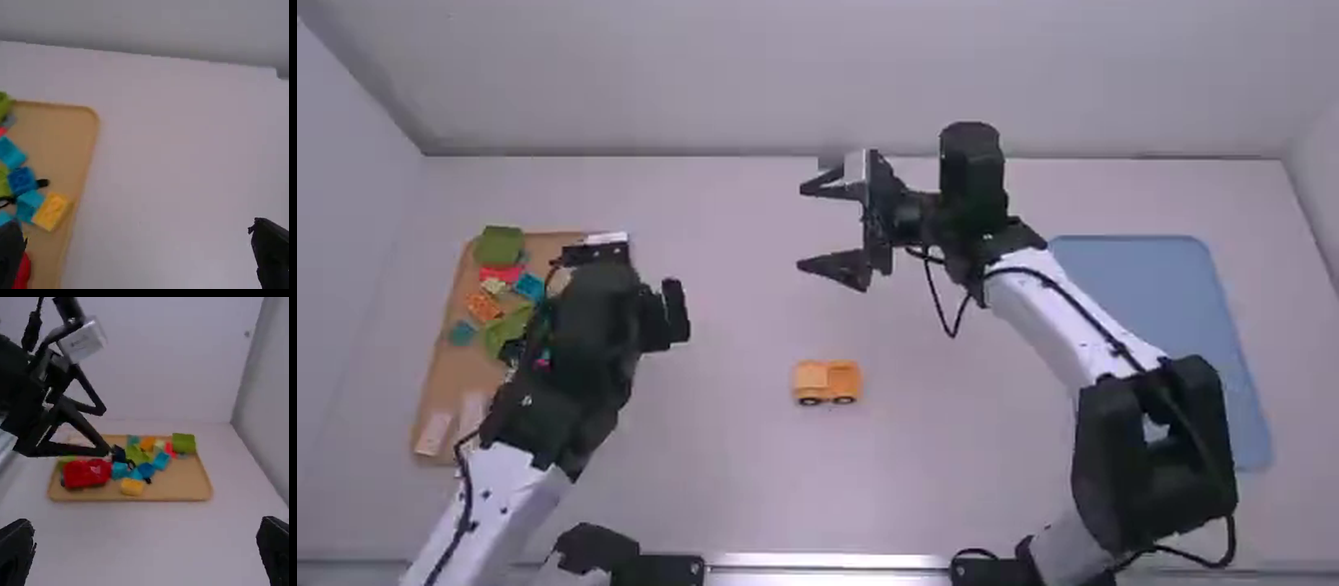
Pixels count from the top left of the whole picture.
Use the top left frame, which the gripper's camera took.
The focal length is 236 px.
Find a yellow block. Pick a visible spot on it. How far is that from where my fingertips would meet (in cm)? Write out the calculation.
Where the fingertips would meet: at (138, 232), depth ≈ 9.5 cm
Yellow block: at (51, 212), depth ≈ 31.8 cm
Forward = object depth − fingertip depth = 31.8 − 9.5 = 22.3 cm
Right of the fingertips ≈ -11.7 cm
Down from the fingertips ≈ 5.5 cm
Straight-line distance = √(forward² + right² + down²) = √(22.3² + (-11.7)² + 5.5²) = 25.8 cm
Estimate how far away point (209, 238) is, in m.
0.321
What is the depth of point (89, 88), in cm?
46.1
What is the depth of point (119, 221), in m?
0.335
